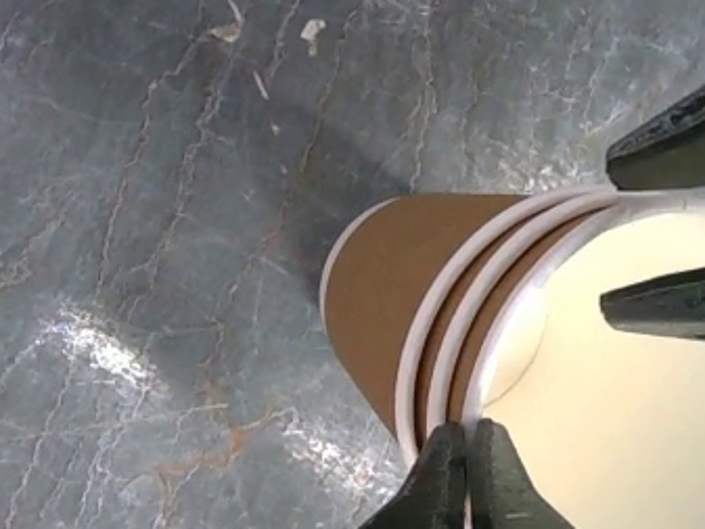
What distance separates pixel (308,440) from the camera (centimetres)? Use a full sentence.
Judging by eye, pixel (308,440) is 28.6 cm from the camera.
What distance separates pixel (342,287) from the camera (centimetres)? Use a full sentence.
Judging by eye, pixel (342,287) is 24.7 cm from the camera.
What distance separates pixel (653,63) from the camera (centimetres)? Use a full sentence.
Judging by eye, pixel (653,63) is 28.7 cm from the camera.
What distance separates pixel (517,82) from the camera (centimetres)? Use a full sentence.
Judging by eye, pixel (517,82) is 27.8 cm from the camera.
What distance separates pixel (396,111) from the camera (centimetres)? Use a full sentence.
Judging by eye, pixel (396,111) is 27.1 cm from the camera.
